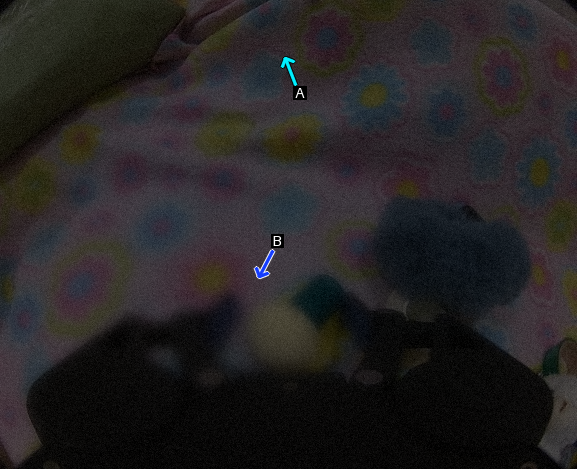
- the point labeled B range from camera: 6.8 inches.
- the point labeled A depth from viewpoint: 9.0 inches.
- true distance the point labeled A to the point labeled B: 8.4 inches.
